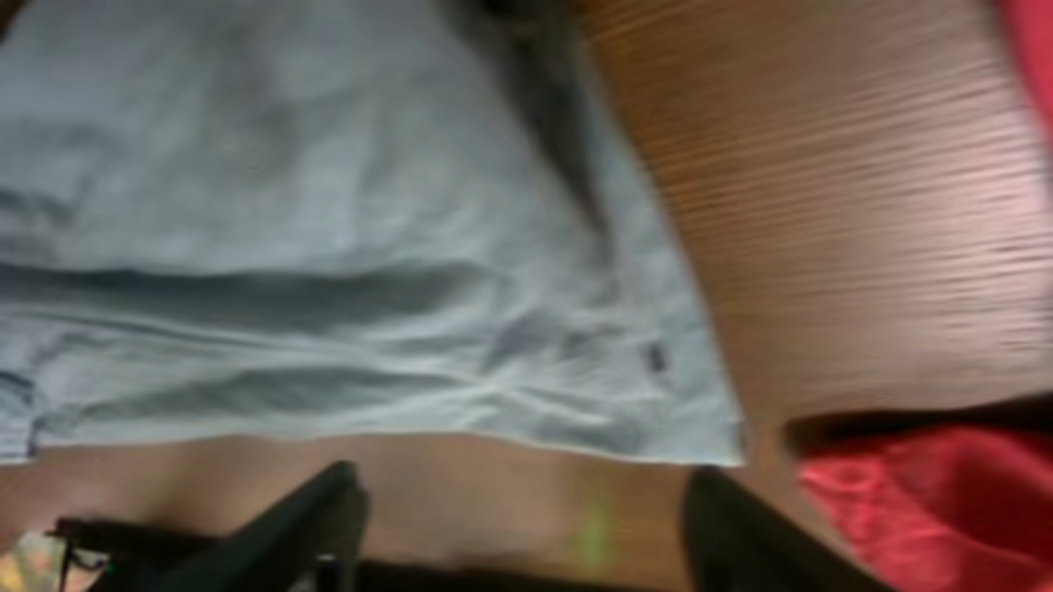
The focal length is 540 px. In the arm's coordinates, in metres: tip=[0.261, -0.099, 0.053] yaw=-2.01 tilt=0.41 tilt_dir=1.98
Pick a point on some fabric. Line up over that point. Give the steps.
Fabric: at (316, 260)
Going straight down, the gripper lands at: (577, 309)
Gap right in the image ≈ -0.078 m
Gap up in the image ≈ -0.007 m, after correcting for the viewing angle (in raw pixels, the point is above the landing spot)
Image right, in the arm's axes = (cos(yaw), sin(yaw)) = (cos(-2.01), sin(-2.01)) = (-0.425, -0.905)
Image up, in the arm's axes = (-sin(yaw), cos(yaw)) = (0.905, -0.425)
Move = gap right × image right + gap up × image up = -0.078 × (-0.425, -0.905) + (-0.007) × (0.905, -0.425) = (0.027, 0.074) m
New position = tip + move = (0.261, -0.099) + (0.027, 0.074) = (0.288, -0.025) m
Distance to move = √(0.027² + 0.074²) = 0.079 m
Lined up already (within 0.02 m)? 0.079 ≥ 0.02, so no
